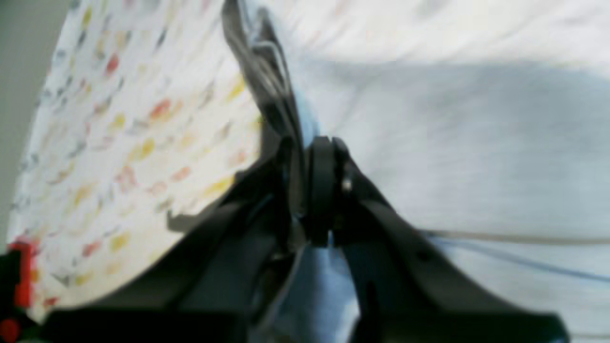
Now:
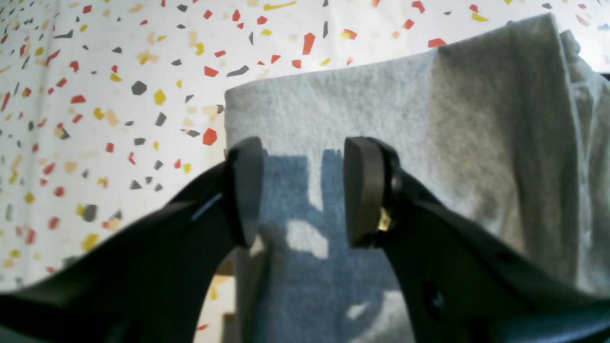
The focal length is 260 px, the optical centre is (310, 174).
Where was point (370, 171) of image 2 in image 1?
moved
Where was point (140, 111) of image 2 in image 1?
[397, 50]
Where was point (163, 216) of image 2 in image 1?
on the gripper
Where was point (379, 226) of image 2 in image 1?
on the gripper
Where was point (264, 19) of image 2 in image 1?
out of view
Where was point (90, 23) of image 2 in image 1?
out of view
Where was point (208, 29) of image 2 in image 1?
out of view
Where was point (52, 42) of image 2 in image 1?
out of view
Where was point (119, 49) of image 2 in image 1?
out of view
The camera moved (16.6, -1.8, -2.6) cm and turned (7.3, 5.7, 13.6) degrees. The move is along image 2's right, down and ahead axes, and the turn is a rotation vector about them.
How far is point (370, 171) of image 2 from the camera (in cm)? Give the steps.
Same point in image 1: it moved, so can't triangulate
Depth by eye ≈ 8.4 cm
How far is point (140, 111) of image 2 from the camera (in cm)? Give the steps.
Same point in image 1: (397, 50)
Lens distortion: small
With the camera's turn undone = (397, 50) rotated by (-7.3, -5.7, -13.6) degrees = (340, 78)
Parallax in x = 340 − 140 = 200 px
Pixels from centre = 340 − 310 = 30 px
Depth = (focal length × move right − pixels from centre × move ahead) / parallax = (260 × 16.6 − 30 × (-2.6)) / 200 = (4316 − (-78)) / 200 = 4394 / 200 = 22.0 cm
